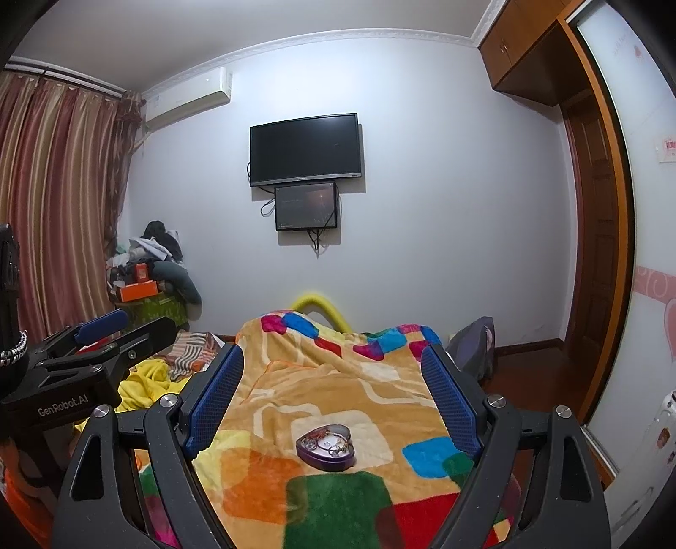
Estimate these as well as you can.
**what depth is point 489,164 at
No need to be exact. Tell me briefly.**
It's 5 feet away.

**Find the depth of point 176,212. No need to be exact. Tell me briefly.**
Approximately 6 feet.

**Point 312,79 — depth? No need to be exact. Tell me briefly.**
I'd estimate 5 feet.

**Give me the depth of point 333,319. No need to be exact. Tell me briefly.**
Roughly 6 feet from the viewpoint.

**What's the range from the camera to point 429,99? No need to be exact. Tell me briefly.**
5 feet, roughly.

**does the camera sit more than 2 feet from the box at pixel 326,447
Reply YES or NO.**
NO

